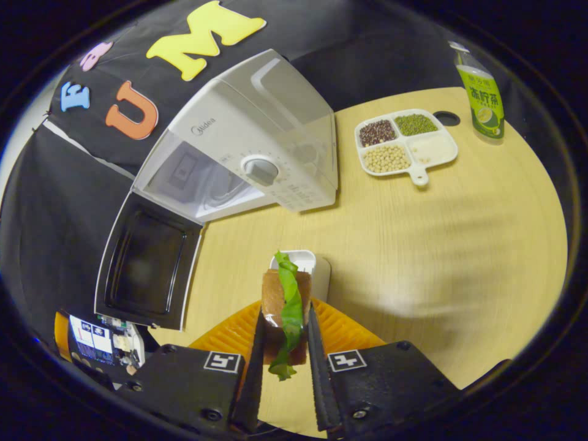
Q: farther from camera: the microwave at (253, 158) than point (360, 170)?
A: nope
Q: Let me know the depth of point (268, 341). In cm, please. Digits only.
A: 10.1
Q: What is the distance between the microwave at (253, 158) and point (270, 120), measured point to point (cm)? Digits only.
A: 5.1
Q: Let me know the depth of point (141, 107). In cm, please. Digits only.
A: 48.5
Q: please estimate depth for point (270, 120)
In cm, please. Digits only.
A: 17.8
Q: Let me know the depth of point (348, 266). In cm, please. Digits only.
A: 24.1
